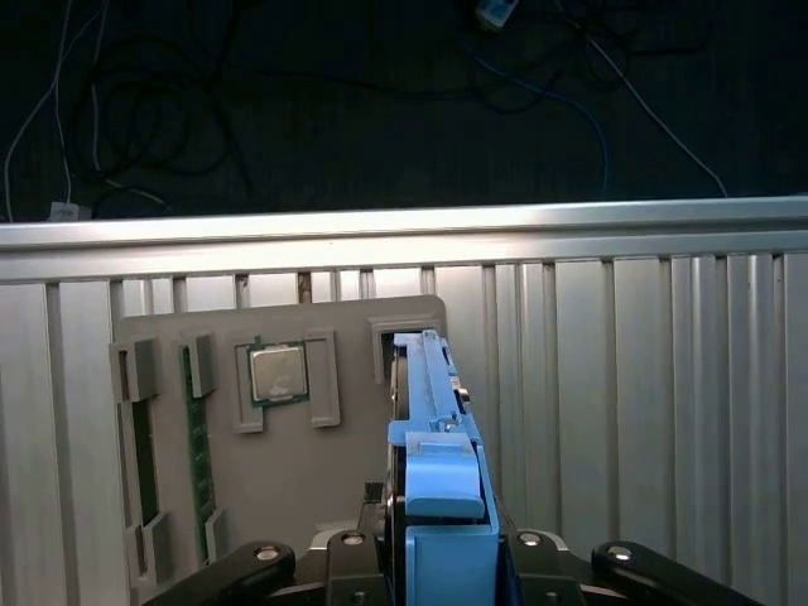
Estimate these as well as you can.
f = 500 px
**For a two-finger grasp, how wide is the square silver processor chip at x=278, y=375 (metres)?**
Just about 0.032 metres.

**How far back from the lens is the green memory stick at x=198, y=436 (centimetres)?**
I'd say 30.1 centimetres.

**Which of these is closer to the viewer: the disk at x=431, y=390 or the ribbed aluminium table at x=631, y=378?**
Looks like the disk.

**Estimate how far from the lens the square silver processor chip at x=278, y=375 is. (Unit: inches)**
Looks like 12.2 inches.

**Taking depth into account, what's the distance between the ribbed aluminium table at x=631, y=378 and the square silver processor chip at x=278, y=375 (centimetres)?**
Somewhere around 23.3 centimetres.

